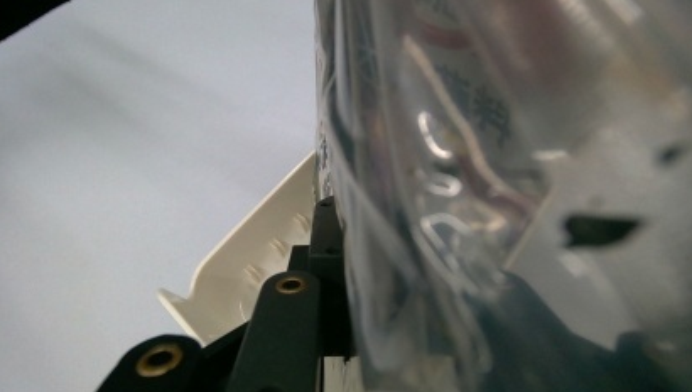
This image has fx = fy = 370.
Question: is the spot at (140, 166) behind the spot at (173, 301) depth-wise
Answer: yep

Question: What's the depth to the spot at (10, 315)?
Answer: 282 millimeters

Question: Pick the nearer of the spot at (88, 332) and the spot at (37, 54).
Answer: the spot at (88, 332)

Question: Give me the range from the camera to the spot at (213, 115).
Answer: 368 millimeters

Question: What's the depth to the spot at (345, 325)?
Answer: 76 millimeters

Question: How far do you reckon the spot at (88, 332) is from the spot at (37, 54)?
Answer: 416 millimeters

